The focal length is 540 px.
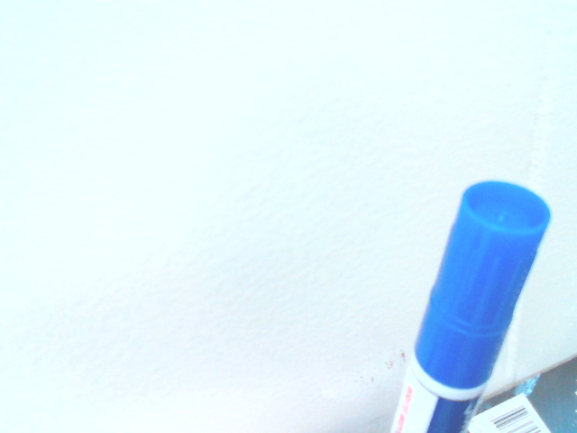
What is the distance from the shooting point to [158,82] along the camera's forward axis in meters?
0.139

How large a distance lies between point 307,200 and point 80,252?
71mm

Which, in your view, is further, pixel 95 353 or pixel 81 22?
pixel 95 353

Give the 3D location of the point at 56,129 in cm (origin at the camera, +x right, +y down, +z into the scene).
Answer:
(-5.7, -2.2, 13.5)

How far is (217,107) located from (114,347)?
0.087 metres

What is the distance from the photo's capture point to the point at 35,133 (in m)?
0.134

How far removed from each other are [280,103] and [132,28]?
0.045 meters

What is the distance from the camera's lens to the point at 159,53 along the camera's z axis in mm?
136

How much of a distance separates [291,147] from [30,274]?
3.26 inches

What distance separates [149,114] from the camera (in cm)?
14.3

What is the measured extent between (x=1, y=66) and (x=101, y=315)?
0.262ft

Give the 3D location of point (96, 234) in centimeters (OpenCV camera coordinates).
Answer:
(-5.4, 0.5, 15.5)

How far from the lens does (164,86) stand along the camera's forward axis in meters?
0.141

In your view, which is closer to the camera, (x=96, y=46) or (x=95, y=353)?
(x=96, y=46)

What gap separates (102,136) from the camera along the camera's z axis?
0.462 ft

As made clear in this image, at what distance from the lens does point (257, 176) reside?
0.167m

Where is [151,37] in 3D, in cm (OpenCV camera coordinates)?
(-3.3, -4.4, 13.3)

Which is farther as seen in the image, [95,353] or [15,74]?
[95,353]

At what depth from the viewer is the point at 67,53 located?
128 millimetres

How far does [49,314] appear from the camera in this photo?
16.3 cm

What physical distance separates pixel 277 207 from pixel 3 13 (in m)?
0.091
